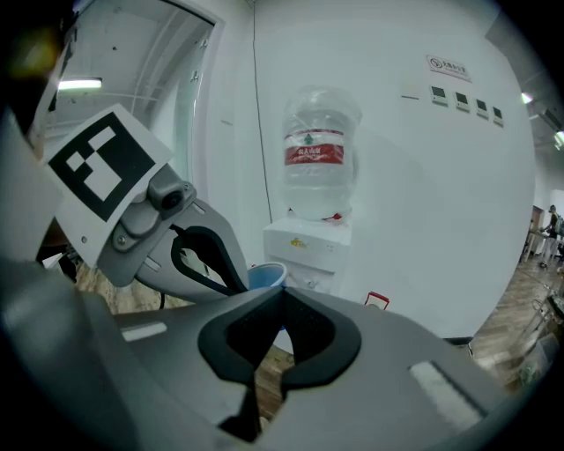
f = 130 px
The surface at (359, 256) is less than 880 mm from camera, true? Yep.
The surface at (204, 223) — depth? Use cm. Around 11.3 cm.
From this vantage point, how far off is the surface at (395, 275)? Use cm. Around 51.3 cm.
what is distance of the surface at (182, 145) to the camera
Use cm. Around 63.7 cm.
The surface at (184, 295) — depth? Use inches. Around 3.3 in.
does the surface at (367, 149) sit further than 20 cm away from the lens Yep.
